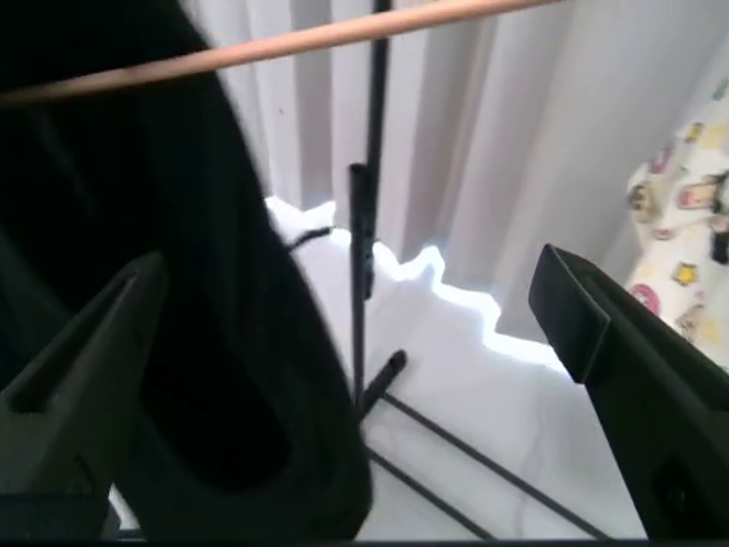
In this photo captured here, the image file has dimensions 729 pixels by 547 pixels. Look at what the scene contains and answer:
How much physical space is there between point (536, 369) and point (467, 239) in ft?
1.266

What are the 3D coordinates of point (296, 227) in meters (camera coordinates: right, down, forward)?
(-0.231, -0.159, 1.662)

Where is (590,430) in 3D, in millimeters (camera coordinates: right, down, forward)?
(536, 376, 1219)

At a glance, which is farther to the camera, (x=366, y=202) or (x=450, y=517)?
(x=450, y=517)

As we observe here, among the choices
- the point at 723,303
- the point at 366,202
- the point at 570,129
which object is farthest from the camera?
the point at 570,129

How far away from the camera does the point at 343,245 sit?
62.60 inches

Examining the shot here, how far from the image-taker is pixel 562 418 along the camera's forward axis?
1.241m

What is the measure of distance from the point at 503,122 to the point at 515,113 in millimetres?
37

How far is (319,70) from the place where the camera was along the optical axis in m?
1.330

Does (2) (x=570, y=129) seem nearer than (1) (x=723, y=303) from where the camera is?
No

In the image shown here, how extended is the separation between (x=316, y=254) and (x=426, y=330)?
1.436 feet

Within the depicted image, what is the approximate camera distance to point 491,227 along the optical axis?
1.307 metres

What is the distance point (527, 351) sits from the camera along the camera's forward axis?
1.345m

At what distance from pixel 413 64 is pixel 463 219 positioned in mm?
421

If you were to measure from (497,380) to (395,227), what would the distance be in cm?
52.2

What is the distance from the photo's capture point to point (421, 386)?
1297 millimetres

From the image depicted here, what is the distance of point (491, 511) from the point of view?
1115 millimetres

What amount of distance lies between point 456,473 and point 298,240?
851mm

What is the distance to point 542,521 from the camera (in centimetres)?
110.1

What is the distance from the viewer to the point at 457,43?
104.5 cm

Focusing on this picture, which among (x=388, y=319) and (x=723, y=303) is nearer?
(x=723, y=303)

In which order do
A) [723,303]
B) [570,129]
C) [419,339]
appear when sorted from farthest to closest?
[419,339] → [570,129] → [723,303]

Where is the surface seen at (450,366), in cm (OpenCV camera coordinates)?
(22.5, 24.7, 132.6)
